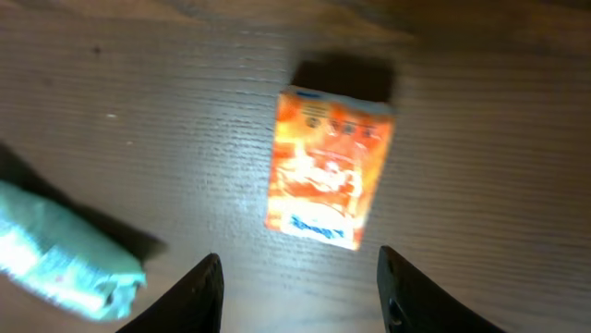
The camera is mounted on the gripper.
> Along the tool's up/down axis, how far is the small orange packet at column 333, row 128 from the gripper's pointing line in centimeters?
Up 3.2 cm.
> If the end effector travels 3 cm straight along where it's pointed, does it stop short of the small orange packet? Answer yes or no.
Yes.
> Should the end effector go left or right so it's aligned with the small orange packet?
Right.
